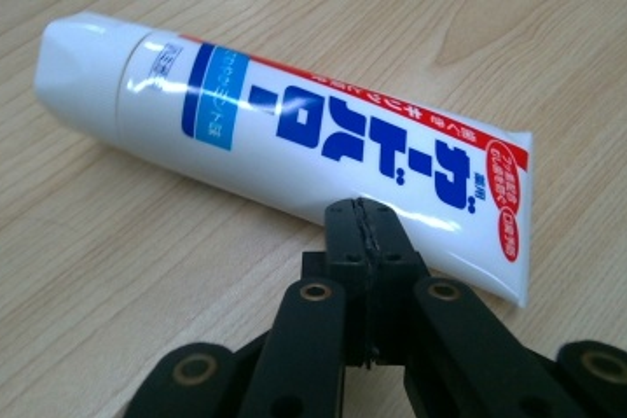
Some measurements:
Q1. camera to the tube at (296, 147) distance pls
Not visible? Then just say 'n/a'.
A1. Around 0.109 m.

